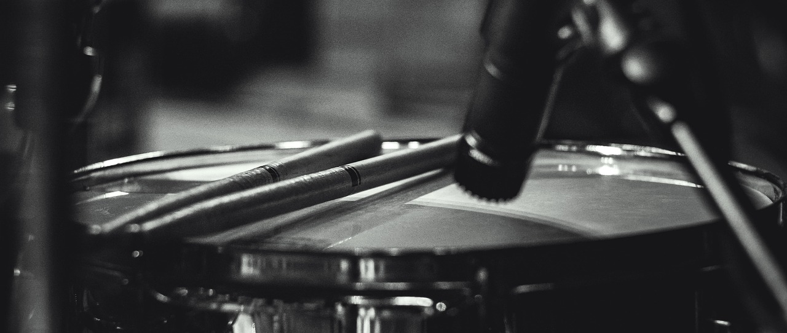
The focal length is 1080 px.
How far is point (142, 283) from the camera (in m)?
0.47
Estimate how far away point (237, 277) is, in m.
0.46
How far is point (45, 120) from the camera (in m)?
0.34
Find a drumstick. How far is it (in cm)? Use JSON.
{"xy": [294, 192], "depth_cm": 51.6}
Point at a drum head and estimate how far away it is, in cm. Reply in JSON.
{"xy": [447, 207], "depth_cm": 57.5}
